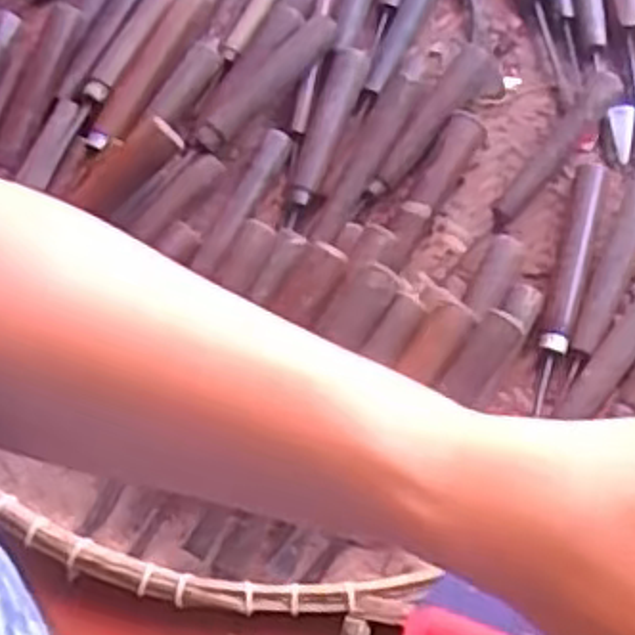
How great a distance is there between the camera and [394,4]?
646mm

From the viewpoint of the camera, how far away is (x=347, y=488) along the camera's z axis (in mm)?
251

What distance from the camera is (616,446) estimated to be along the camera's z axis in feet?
0.732

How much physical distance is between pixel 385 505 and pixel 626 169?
0.415 meters

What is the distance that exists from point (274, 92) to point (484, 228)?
0.469 feet

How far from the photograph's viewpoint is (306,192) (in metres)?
0.606

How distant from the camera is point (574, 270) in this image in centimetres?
59.0

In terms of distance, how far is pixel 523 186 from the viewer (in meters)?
0.608

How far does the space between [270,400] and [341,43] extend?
41.9 centimetres

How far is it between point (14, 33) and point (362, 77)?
0.210 metres

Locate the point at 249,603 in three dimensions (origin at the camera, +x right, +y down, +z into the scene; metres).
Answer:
(-0.032, 0.136, 0.529)

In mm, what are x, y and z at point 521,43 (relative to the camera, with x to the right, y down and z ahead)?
(123, -165, 639)

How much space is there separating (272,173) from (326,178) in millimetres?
32

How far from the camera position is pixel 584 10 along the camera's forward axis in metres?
0.628

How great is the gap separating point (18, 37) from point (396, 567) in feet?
1.247

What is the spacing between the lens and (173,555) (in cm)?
54.8

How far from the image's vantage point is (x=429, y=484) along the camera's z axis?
0.236 m

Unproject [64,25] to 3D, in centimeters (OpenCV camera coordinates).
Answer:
(-14.7, -17.0, 63.4)
